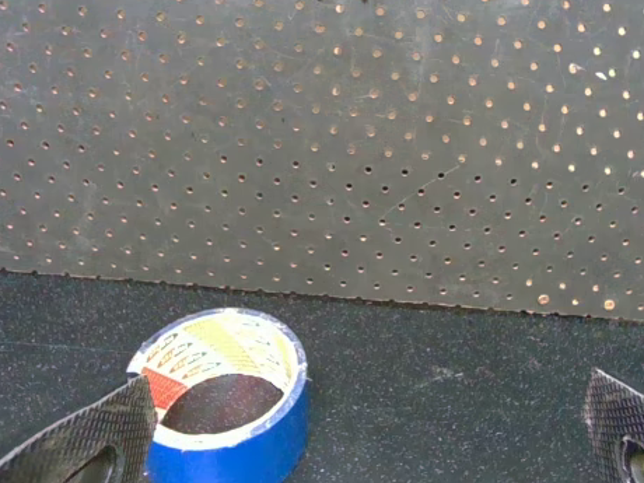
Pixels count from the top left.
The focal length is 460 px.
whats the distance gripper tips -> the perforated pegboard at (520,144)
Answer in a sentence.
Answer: Right now, the perforated pegboard is 25.3 cm from the gripper tips.
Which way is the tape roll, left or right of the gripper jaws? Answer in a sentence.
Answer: The lateral correction needed for the tape roll is to the left.
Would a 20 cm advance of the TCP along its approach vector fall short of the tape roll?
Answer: no
